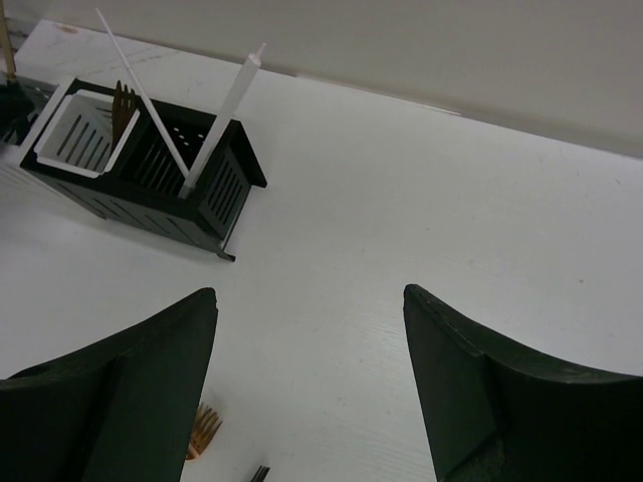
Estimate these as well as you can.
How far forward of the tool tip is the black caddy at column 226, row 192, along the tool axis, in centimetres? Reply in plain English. 22.3 centimeters forward.
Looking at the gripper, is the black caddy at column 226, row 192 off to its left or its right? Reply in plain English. I'm going with left.
